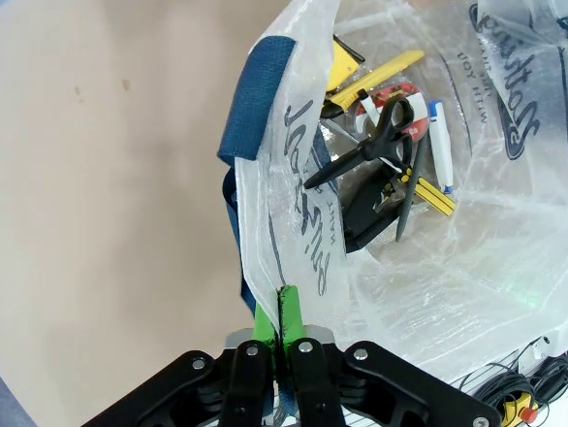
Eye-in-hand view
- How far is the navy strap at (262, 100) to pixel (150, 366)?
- I get 37.9 cm.
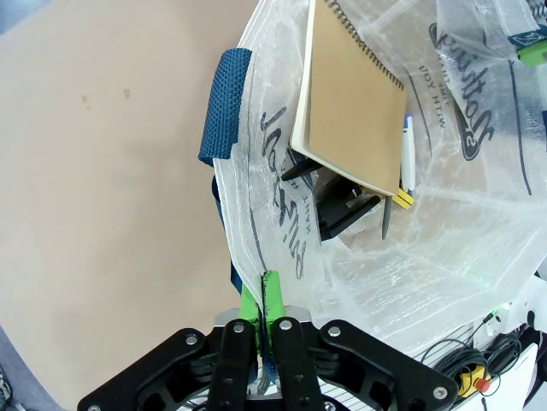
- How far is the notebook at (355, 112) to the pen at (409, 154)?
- I get 13.8 cm.
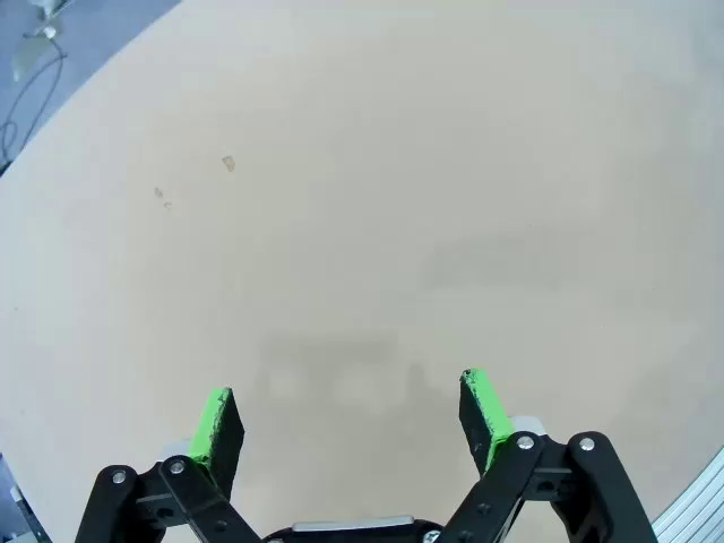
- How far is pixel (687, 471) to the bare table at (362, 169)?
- I get 32.7 cm.
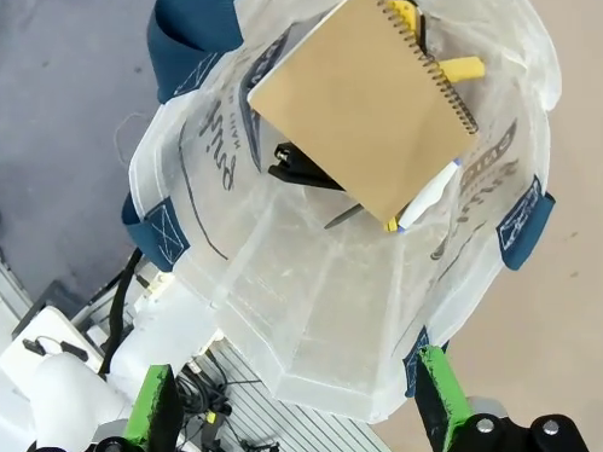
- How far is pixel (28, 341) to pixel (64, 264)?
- I get 109.8 cm.
